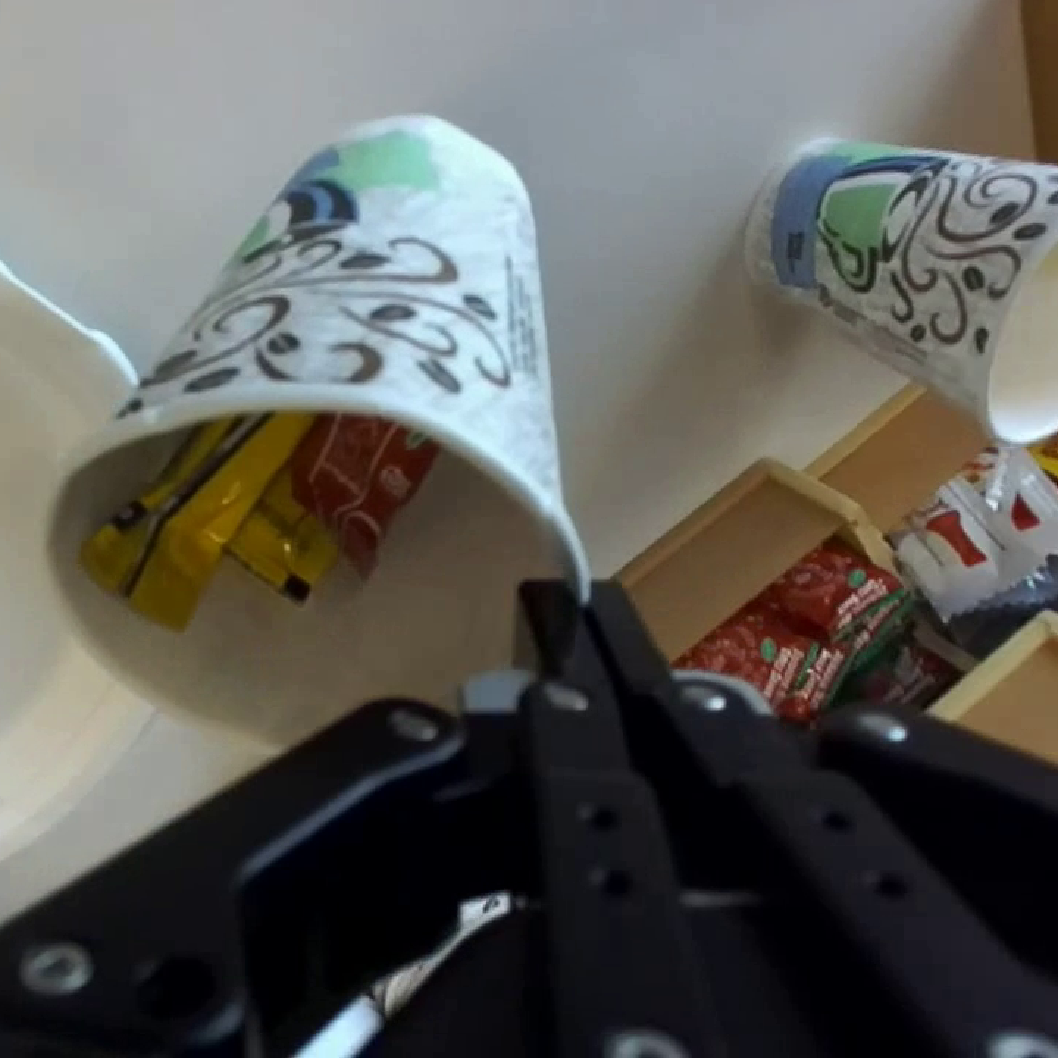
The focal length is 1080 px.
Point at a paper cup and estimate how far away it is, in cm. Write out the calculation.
Location: (908, 237)
Opposite edges: (952, 401), (973, 156)
Size in the image = √((973 - 952)² + (401 - 156)²) = 246 px
True size ≈ 7.6 cm
Distance from the camera = focal length · true size / size in the image = 1080 · 7.6 / 246 = 33.4 cm
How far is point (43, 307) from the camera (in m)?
0.265
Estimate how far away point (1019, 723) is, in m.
0.362
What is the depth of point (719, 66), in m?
0.355
